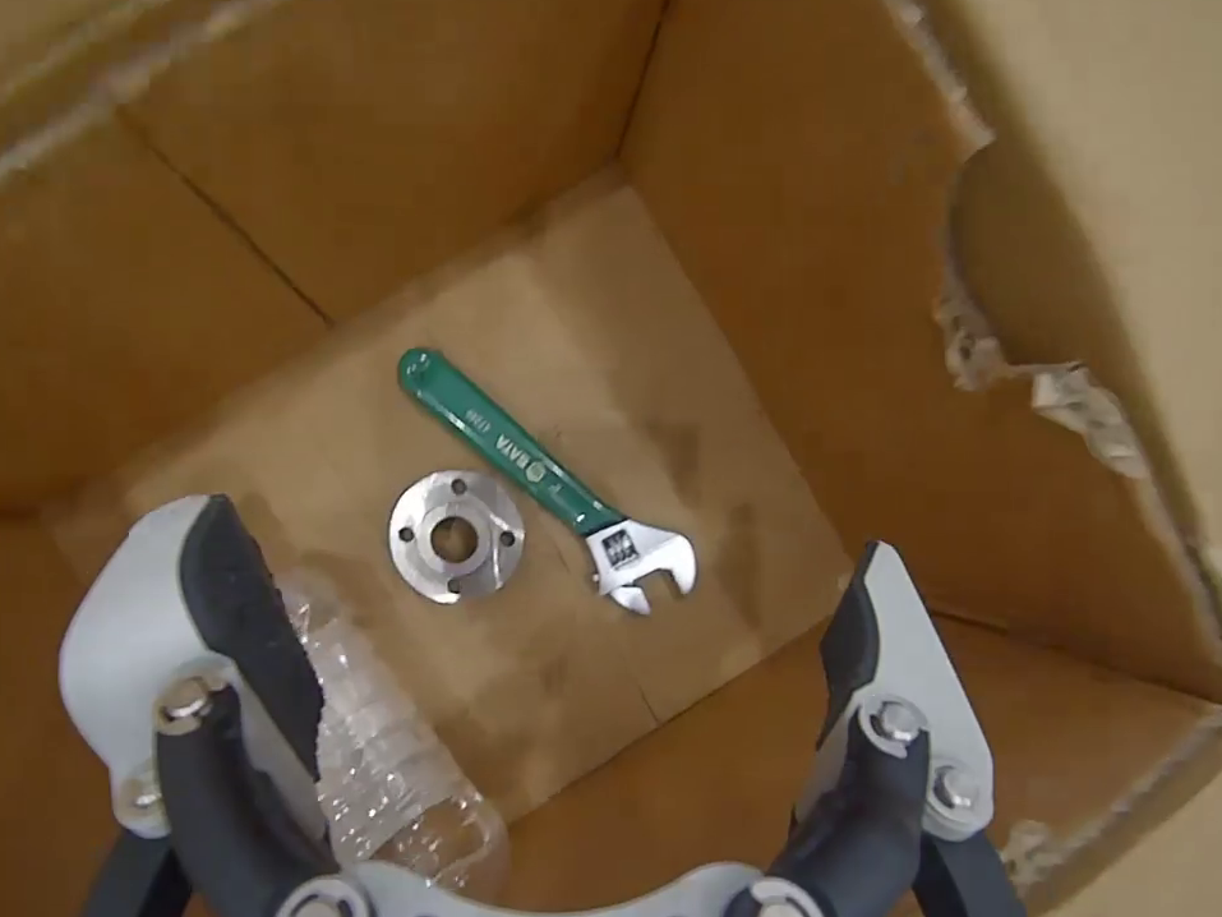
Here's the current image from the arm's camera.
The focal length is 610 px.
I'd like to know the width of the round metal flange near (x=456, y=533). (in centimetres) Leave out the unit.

5.6

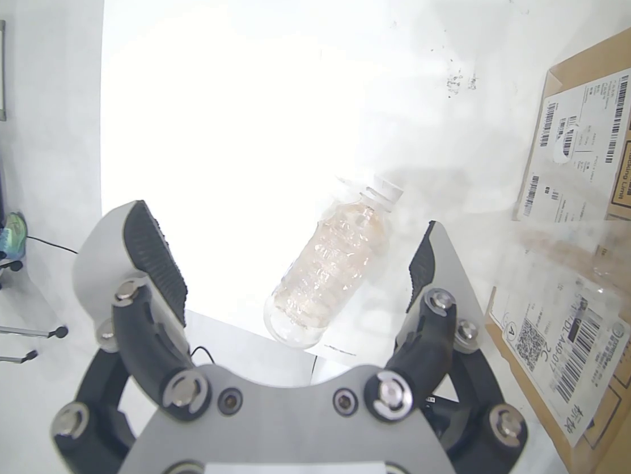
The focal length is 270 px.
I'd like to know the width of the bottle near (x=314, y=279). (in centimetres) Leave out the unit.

6.5

